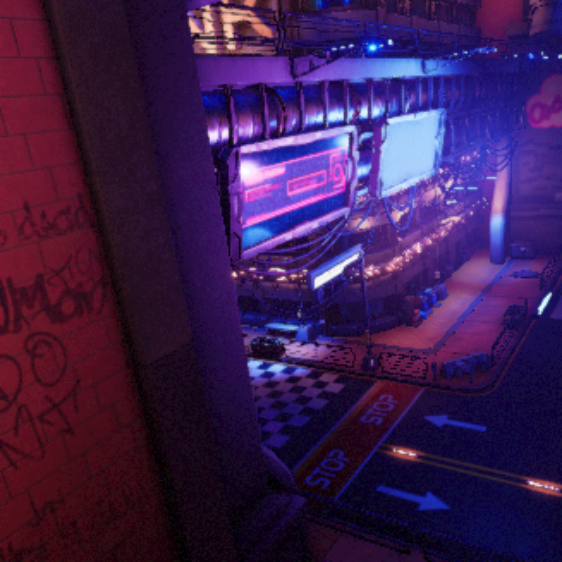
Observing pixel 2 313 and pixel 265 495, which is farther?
pixel 265 495

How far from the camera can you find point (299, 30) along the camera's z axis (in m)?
31.1

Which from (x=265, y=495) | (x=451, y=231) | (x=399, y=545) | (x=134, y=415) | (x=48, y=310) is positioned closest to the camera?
(x=48, y=310)

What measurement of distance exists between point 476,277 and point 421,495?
26.9 meters

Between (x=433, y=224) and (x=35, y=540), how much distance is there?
3718cm

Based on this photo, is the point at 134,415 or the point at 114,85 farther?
the point at 134,415

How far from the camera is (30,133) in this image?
814 cm

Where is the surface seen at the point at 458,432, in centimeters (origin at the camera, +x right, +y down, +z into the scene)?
(803, 686, 2424)

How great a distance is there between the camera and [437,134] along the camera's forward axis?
26.5 metres

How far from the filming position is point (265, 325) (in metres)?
37.9

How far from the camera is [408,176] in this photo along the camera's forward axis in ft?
80.8

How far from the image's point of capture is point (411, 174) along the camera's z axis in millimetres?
24931

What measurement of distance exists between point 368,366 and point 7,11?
85.2 feet

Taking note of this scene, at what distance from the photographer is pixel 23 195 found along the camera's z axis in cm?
809

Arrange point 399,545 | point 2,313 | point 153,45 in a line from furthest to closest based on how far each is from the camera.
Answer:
point 399,545 > point 153,45 > point 2,313

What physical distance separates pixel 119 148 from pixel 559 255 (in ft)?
151

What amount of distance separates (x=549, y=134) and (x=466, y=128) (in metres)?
15.8

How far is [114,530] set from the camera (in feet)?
31.7

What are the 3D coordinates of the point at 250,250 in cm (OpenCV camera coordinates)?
(-84, -84, 1558)

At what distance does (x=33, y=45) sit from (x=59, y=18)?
54 centimetres

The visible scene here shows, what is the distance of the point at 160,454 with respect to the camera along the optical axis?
10.2 m

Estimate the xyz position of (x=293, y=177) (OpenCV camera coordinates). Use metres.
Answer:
(0.40, -3.10, 16.84)

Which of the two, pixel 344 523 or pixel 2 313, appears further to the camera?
pixel 344 523
